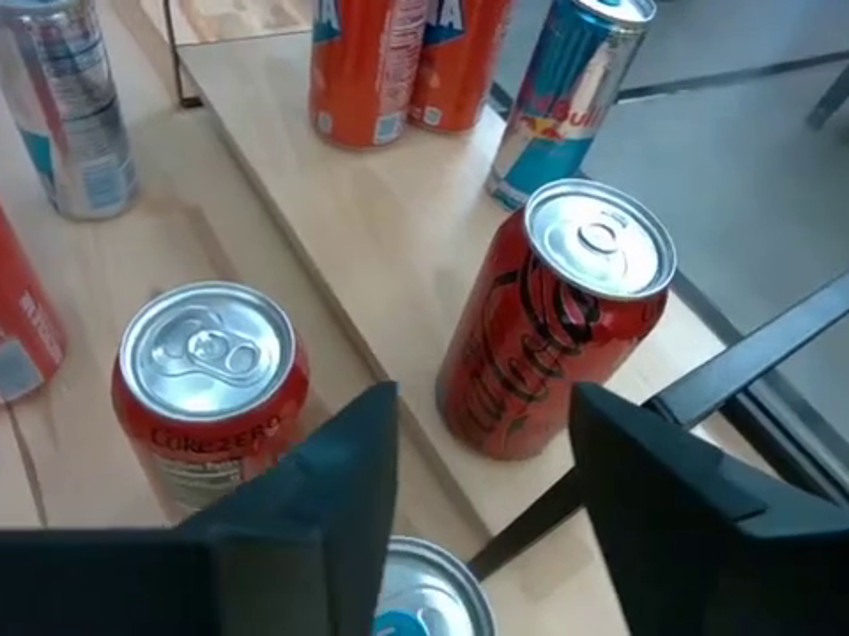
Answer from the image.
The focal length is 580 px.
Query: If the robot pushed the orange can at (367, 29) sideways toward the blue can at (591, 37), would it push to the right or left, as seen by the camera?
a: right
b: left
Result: a
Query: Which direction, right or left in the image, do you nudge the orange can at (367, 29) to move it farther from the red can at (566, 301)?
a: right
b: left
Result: b
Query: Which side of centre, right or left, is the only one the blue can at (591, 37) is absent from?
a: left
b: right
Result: a
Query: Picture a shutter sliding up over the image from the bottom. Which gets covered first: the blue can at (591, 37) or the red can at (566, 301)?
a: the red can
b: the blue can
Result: a
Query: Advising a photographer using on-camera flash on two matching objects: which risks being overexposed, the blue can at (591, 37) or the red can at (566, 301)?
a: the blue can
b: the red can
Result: b
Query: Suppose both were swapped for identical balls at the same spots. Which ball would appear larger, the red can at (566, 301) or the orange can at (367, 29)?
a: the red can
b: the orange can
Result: a
